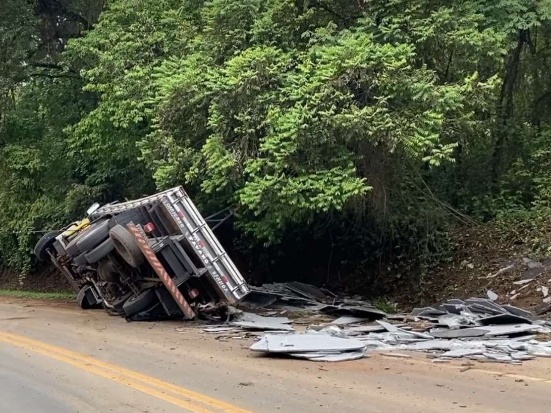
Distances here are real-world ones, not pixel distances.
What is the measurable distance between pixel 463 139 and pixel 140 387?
9.12 m

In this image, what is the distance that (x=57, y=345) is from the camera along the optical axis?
9945mm

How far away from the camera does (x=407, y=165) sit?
13.9 metres

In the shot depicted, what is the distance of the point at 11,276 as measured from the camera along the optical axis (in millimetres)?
26593

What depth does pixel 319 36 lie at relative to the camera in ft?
44.1

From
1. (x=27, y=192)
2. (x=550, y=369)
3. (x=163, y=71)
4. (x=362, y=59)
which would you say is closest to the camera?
(x=550, y=369)

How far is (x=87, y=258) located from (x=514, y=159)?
1131cm

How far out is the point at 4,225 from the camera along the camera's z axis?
75.8 feet

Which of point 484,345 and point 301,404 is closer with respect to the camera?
point 301,404

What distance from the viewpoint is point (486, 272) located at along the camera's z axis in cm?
1408

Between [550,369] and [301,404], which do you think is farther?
[550,369]

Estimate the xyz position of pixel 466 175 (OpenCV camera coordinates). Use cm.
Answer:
(503, -83, 1751)

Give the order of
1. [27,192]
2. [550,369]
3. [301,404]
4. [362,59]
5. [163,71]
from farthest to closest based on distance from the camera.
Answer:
1. [27,192]
2. [163,71]
3. [362,59]
4. [550,369]
5. [301,404]

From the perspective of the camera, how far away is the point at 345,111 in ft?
38.8

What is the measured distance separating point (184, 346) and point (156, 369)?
5.51ft

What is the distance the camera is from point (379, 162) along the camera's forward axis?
13.0 meters

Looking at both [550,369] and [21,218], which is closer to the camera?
[550,369]

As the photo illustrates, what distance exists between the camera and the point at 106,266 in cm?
1281

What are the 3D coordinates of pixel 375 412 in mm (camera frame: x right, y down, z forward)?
(896, 1842, 5933)

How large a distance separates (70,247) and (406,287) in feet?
24.7

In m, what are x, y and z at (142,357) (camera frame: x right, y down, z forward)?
(-1.78, 2.02, 8.85)

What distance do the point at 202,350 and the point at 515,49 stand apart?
12.8m

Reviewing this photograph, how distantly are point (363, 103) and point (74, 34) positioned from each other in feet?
44.3
